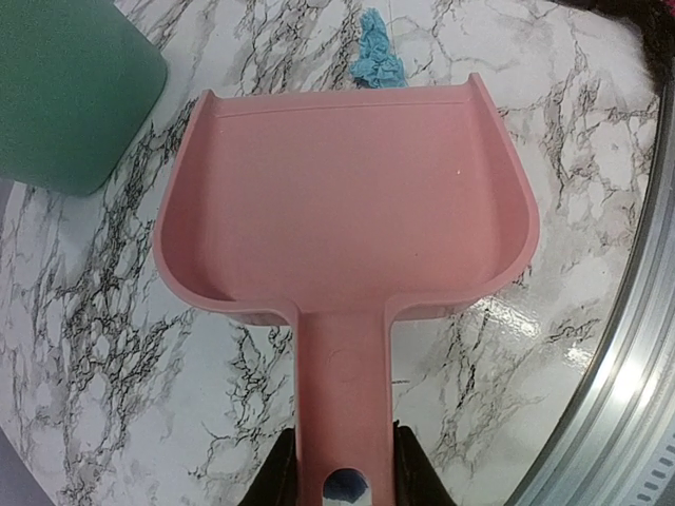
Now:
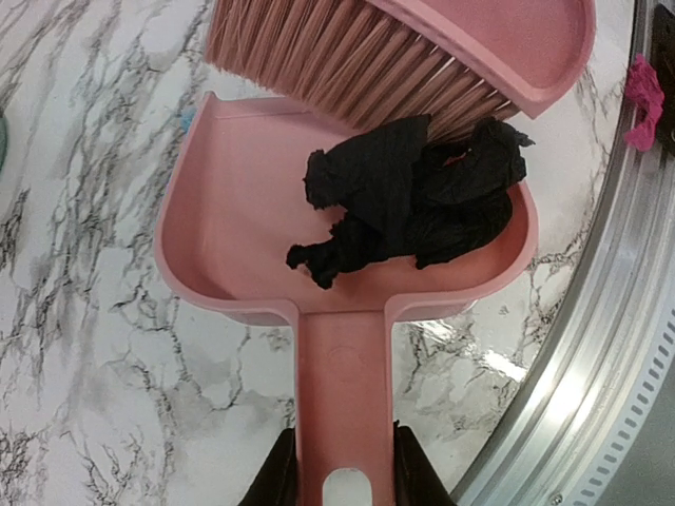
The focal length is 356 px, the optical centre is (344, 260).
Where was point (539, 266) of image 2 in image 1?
[631, 118]
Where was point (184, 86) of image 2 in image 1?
[344, 14]
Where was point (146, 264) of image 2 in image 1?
hidden
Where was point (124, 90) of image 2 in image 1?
[289, 21]
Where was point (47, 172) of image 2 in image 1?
[218, 82]
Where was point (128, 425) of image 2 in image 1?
hidden
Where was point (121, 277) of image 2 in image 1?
hidden
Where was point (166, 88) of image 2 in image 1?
[328, 16]
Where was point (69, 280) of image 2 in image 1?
hidden
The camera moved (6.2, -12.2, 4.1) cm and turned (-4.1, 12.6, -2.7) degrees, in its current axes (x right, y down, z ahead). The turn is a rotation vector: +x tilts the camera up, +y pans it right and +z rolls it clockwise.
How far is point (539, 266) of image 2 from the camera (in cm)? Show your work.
In image 1: (631, 118)
Lens distortion: too large to triangulate
Depth by eye ≈ 19.9 cm
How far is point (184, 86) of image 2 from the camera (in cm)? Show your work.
In image 1: (344, 14)
Lens distortion: too large to triangulate
Depth by eye ≈ 20.6 cm
